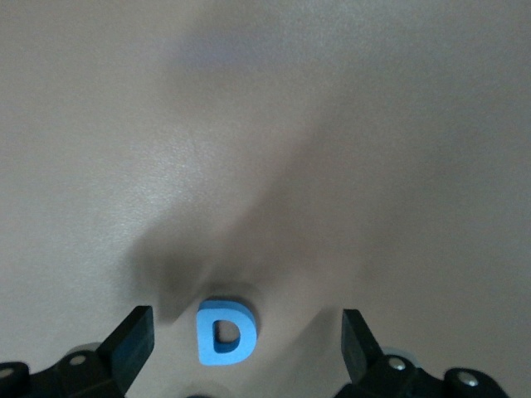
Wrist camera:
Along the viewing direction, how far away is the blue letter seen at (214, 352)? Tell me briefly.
It's about 157 millimeters away.
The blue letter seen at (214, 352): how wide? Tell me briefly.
Approximately 28 millimeters.
